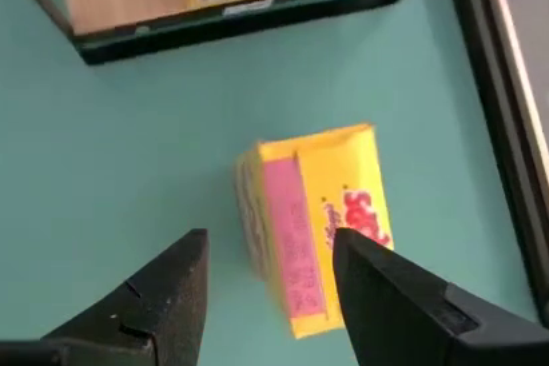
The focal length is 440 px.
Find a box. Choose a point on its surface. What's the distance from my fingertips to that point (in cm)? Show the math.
Where the fingertips would meet: pixel (283, 250), depth ~ 10.9 cm
Box: pixel (306, 178), depth ~ 15.0 cm
Forward = object depth - fingertip depth = 15.0 - 10.9 = 4.1 cm
Right of the fingertips ~ 1.2 cm
Down from the fingertips ~ -1.8 cm
Straight-line distance = sqrt(forward**2 + right**2 + down**2) = sqrt(4.1**2 + 1.2**2 + (-1.8)**2) = 4.6 cm
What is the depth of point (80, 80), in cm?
26.1
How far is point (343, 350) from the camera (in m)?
0.272
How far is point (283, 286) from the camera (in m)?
0.151
